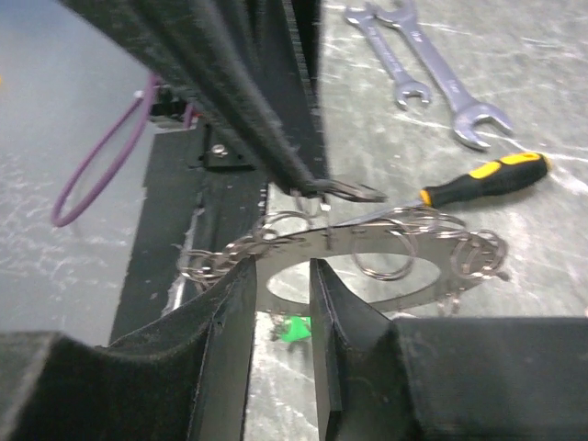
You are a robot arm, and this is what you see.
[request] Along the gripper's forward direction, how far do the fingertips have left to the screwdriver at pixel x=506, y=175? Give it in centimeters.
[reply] 14.6
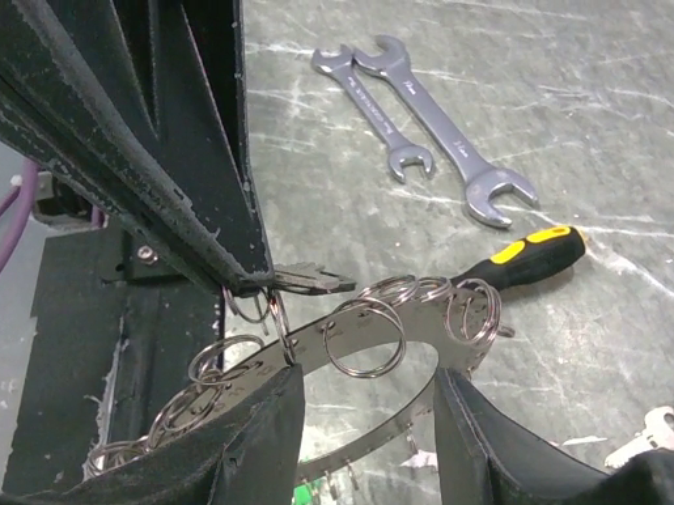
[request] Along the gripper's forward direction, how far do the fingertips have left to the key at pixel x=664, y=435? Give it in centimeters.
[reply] 6.9
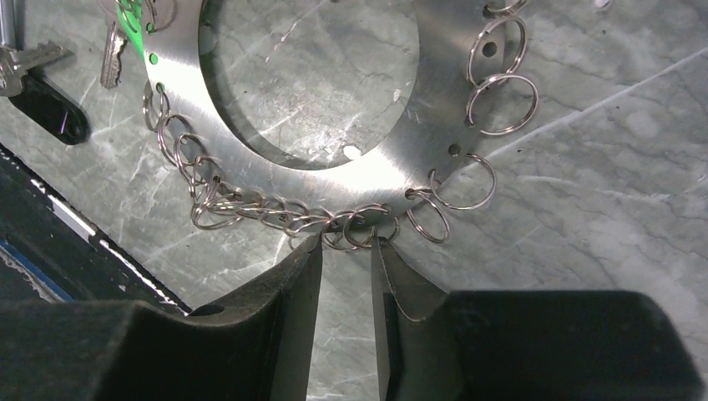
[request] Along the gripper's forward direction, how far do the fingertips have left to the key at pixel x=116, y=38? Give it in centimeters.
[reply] 7.6
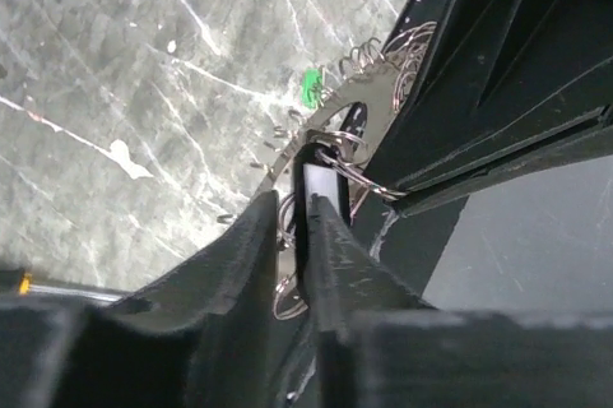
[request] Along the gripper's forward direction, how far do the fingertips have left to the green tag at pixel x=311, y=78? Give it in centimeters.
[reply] 21.1
